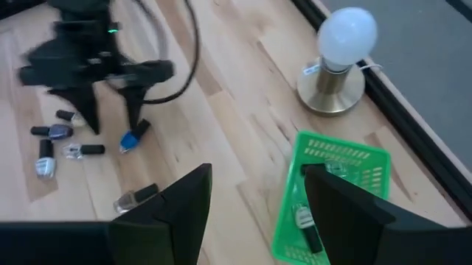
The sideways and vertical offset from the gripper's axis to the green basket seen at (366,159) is 6.2 in to the right and 3.3 in down.
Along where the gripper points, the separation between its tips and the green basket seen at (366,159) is 7.1 in.
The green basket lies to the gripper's right.
